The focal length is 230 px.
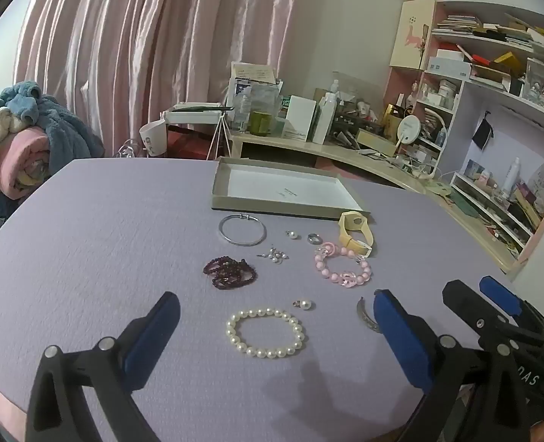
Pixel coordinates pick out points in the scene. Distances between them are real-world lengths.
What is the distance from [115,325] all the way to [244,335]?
13.5 cm

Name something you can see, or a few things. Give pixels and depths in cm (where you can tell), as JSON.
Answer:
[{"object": "dark red bead bracelet", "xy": [231, 271]}, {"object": "white pearl bracelet", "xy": [265, 333]}, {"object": "silver bangle", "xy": [242, 229]}, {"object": "lilac table", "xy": [89, 247], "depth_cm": 25.2}]

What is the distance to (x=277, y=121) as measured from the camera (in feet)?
3.000

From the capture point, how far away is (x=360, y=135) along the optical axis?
42.27 inches

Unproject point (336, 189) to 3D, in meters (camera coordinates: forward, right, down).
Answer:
(0.547, 0.156, -0.078)

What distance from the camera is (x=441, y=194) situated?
31.68 inches

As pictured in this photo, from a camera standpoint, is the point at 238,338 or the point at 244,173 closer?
the point at 238,338

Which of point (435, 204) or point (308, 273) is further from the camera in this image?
point (435, 204)

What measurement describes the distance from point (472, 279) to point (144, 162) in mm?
798

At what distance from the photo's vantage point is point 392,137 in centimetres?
113.0

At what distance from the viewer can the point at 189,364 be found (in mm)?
170

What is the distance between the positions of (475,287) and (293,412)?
1.445 ft

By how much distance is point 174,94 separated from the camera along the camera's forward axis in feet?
3.215

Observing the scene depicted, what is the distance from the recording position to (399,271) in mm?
331

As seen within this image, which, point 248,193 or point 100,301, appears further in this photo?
point 248,193

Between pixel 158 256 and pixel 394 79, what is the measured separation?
157.2cm

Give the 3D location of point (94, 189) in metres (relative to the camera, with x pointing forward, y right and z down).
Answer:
(0.371, -0.360, -0.068)

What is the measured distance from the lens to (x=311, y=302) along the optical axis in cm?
24.9
